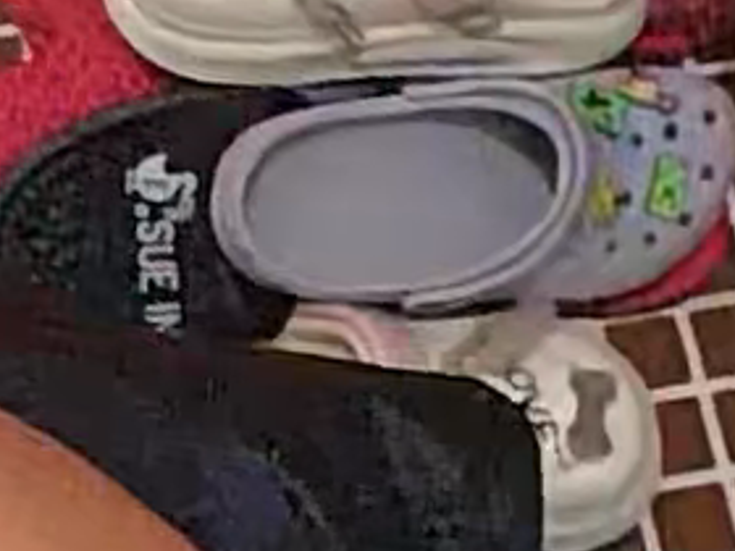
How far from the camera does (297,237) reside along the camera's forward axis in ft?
2.345

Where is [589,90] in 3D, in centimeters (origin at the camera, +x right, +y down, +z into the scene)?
(9.8, -8.2, 75.7)

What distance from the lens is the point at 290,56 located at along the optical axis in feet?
2.510

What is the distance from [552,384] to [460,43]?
15.9cm

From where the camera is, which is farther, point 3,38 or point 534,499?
point 3,38

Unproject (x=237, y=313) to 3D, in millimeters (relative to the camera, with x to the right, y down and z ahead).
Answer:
(-56, 16, 754)

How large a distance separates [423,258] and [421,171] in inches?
1.43

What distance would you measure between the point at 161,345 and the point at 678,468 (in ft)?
0.841

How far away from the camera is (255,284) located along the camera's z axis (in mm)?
751

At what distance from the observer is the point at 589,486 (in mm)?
763

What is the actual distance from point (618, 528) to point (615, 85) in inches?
7.85

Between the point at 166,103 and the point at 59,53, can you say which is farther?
the point at 59,53

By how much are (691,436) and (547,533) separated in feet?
0.345

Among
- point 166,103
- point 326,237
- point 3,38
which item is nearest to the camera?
point 326,237

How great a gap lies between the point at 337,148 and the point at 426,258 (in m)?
0.061

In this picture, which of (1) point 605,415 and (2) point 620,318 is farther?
(2) point 620,318

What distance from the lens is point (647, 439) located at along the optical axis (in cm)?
77.5

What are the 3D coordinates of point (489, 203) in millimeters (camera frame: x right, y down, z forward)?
(50, -30, 713)

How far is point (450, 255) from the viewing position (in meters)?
0.716

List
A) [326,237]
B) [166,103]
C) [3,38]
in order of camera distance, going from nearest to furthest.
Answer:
[326,237], [166,103], [3,38]

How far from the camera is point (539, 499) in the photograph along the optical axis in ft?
2.452

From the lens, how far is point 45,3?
3.207 feet

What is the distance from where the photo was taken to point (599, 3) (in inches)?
32.03
